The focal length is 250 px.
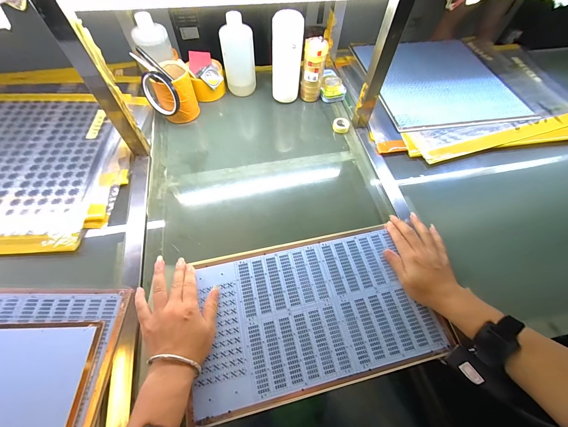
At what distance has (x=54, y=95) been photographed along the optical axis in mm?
601

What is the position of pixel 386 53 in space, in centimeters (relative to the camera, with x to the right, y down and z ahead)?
(18.5, -28.7, 45.9)

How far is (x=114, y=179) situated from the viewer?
49.4cm

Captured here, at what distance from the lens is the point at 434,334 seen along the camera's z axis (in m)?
0.389

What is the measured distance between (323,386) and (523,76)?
0.929 m

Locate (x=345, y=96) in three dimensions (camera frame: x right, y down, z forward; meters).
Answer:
(0.156, -0.297, 0.649)

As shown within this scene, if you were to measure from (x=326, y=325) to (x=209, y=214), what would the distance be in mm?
281

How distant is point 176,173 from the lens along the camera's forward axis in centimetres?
53.0

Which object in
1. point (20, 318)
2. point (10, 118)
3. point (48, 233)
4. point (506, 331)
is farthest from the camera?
point (10, 118)

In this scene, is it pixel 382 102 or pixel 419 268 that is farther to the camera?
pixel 382 102

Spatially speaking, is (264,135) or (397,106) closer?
(397,106)

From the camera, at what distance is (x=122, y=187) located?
492mm

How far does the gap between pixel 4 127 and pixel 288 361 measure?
741 millimetres

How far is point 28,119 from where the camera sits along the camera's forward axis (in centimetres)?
56.1

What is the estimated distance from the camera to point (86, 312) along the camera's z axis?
1.248 ft

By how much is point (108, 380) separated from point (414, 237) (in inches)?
19.81

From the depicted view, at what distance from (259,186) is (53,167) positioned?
1.320 feet

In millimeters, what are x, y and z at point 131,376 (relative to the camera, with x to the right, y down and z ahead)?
(-209, 224, 350)

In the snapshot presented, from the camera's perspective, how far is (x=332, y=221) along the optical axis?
1.604 feet

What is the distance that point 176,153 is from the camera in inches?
21.98

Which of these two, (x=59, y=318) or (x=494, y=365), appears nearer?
(x=494, y=365)

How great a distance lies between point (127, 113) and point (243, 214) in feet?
0.898

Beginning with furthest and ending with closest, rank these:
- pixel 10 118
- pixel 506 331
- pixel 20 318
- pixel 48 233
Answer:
1. pixel 10 118
2. pixel 48 233
3. pixel 20 318
4. pixel 506 331
